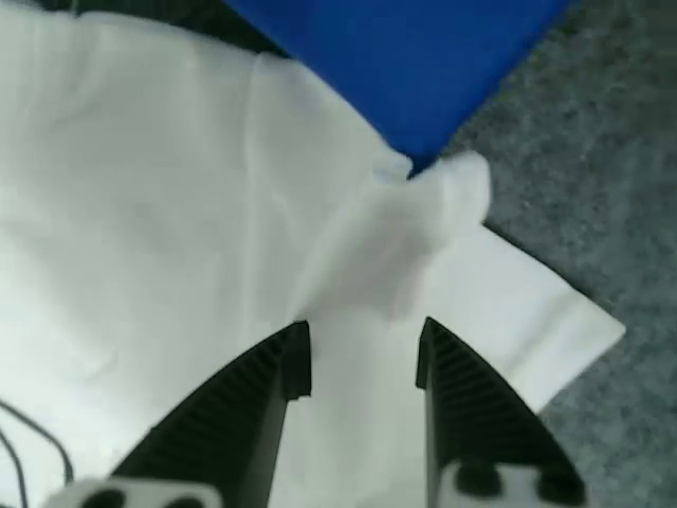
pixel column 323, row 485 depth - 16 centimeters
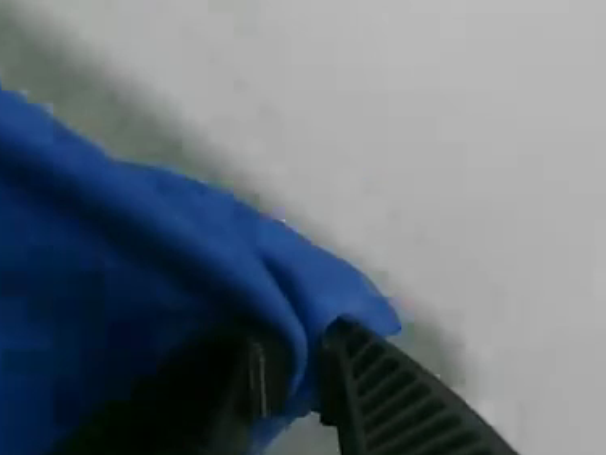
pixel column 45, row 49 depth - 47 centimeters
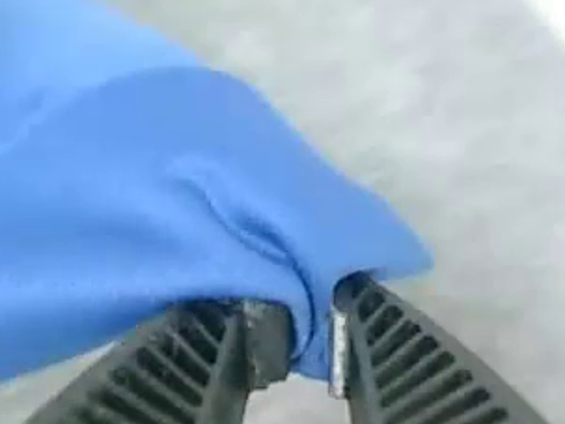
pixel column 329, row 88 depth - 40 centimeters
